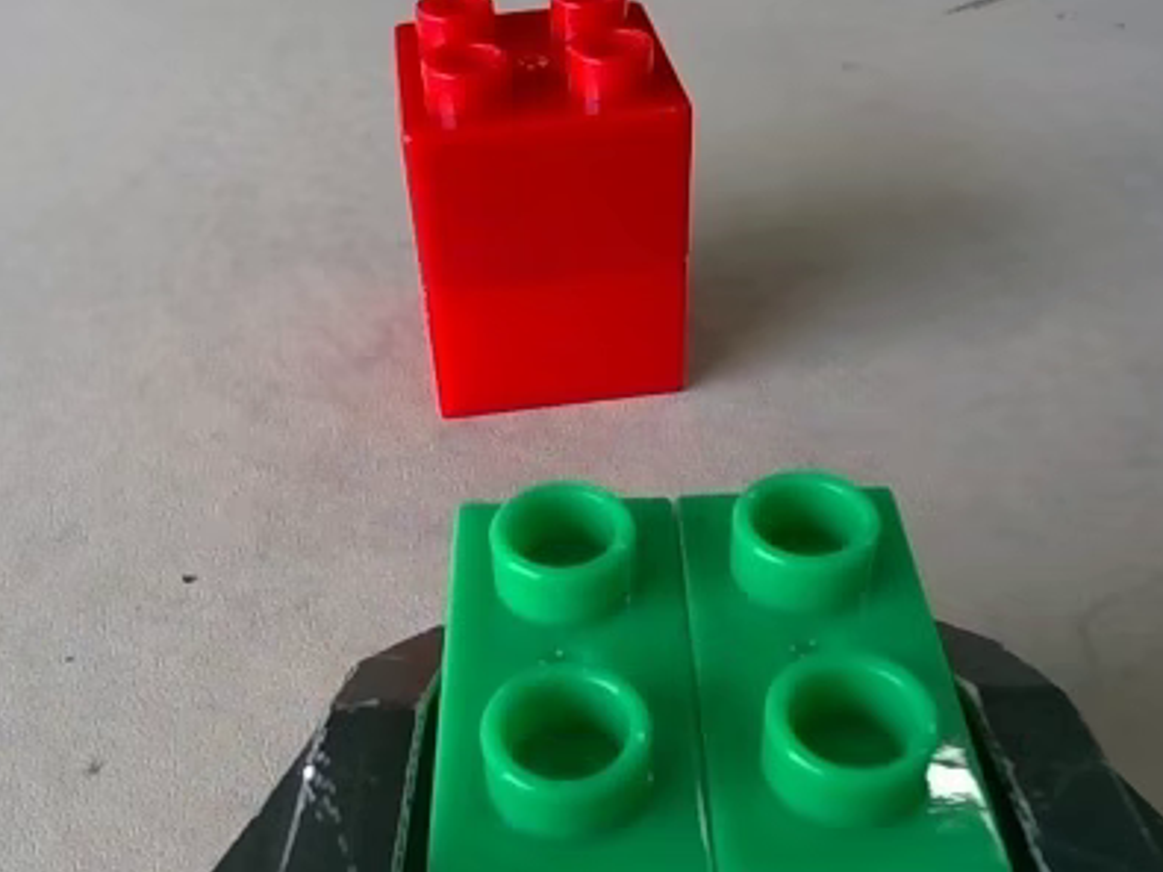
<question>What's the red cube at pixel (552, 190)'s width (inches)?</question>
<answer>1.4 in.</answer>
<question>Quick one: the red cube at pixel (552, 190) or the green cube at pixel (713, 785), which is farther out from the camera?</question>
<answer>The red cube.</answer>
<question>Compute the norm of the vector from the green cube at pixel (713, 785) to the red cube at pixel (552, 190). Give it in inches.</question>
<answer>4.0 in.</answer>
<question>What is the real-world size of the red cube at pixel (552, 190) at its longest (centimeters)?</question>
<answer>5.3 cm.</answer>
